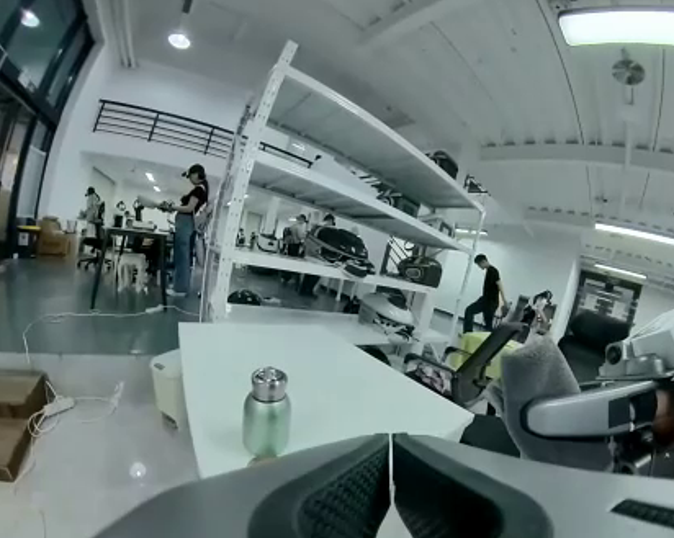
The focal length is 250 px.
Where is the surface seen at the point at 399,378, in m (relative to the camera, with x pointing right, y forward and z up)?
(0.188, 0.694, -0.338)

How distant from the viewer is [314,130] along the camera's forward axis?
155.8 cm

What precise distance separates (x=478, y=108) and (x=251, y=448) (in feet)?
9.923

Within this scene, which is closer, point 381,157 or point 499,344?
point 499,344

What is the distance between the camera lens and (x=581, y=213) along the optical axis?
2938 mm

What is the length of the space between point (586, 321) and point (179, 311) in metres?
3.243

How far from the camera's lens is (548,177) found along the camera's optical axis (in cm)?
259.7

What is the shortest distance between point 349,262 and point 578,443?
1.365 metres

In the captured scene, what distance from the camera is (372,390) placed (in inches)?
23.46

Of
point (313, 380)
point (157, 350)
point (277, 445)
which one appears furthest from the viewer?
point (157, 350)

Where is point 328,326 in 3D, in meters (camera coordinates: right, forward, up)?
(-0.065, 1.604, -0.373)

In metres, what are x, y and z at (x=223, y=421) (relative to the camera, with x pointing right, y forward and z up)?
(-0.216, 0.385, -0.261)

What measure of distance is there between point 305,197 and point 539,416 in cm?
173.0

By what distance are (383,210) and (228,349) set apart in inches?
42.26

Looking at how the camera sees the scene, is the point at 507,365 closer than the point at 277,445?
Yes

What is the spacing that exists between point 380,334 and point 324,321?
0.398 metres

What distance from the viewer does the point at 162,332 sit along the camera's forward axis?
5.912ft

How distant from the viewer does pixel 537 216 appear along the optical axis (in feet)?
11.796

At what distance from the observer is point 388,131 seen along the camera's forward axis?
1.333m

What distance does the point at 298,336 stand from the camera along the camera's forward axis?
3.113 ft

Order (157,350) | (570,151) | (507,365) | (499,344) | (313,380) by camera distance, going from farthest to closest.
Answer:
(570,151) > (157,350) > (499,344) > (313,380) > (507,365)

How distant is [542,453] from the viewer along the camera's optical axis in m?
0.100

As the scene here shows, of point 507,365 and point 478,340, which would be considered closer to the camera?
point 507,365
